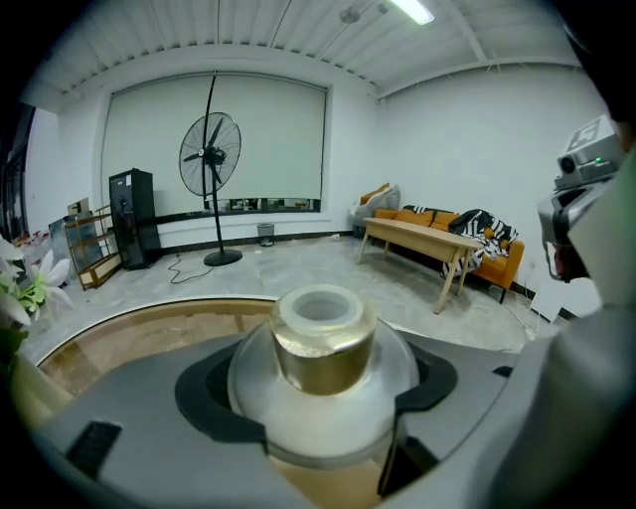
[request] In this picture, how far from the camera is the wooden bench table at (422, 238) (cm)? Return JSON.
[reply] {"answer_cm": 85.6}
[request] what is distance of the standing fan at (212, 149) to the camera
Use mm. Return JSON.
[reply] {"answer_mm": 1043}
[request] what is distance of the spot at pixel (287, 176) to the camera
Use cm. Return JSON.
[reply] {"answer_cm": 213.4}
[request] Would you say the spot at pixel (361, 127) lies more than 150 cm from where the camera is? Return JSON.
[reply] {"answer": true}
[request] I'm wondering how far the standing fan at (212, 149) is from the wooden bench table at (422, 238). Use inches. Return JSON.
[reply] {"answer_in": 74.1}
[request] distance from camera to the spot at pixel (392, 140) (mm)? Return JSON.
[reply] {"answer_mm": 2158}
